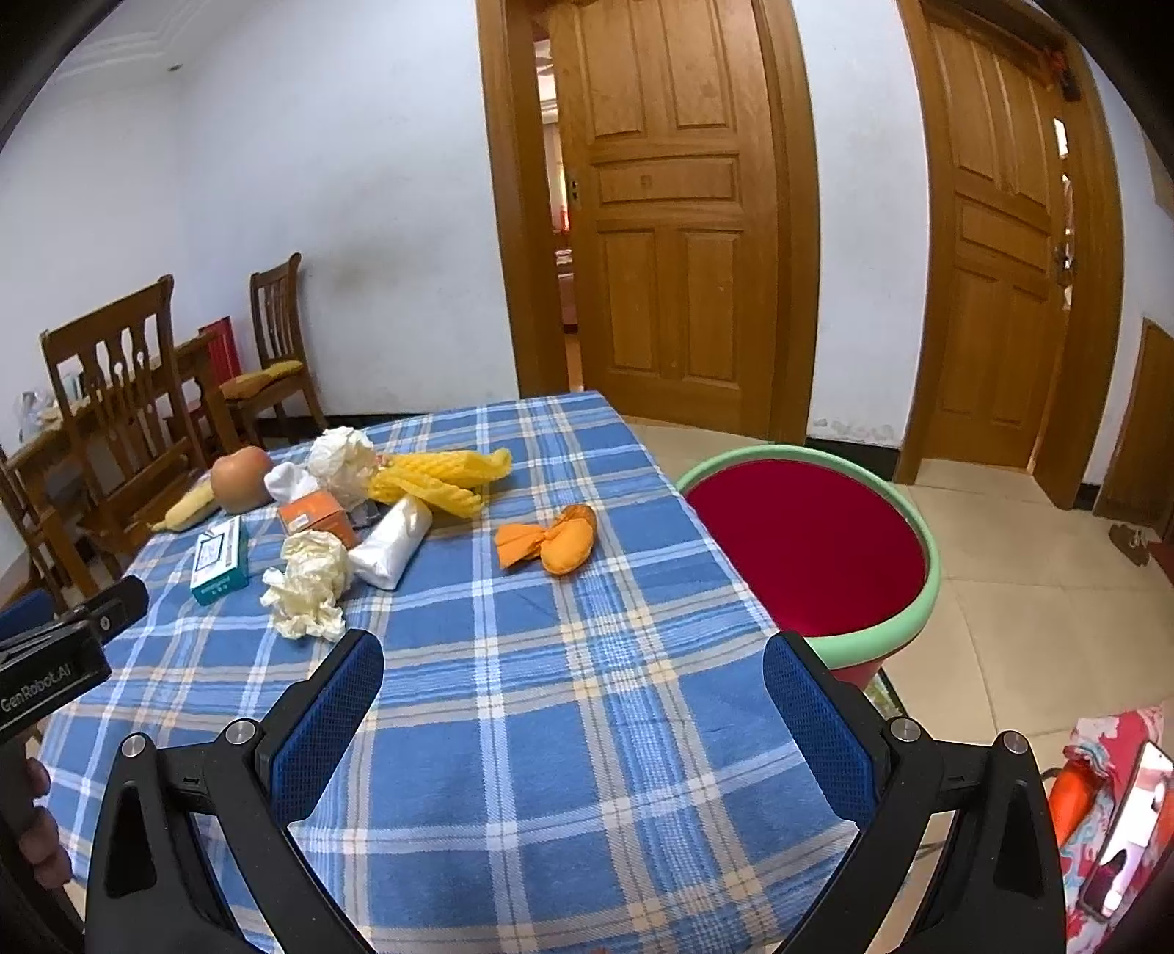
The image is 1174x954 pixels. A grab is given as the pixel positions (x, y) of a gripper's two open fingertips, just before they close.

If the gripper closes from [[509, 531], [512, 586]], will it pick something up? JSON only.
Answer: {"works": true}

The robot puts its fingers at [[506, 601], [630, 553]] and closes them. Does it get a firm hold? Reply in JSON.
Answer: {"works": false, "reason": "slips"}

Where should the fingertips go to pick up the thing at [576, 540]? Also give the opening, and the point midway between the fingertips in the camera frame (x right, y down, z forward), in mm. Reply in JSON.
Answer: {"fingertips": [[495, 576], [602, 525]], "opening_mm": 81, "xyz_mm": [-16, 30, 288]}

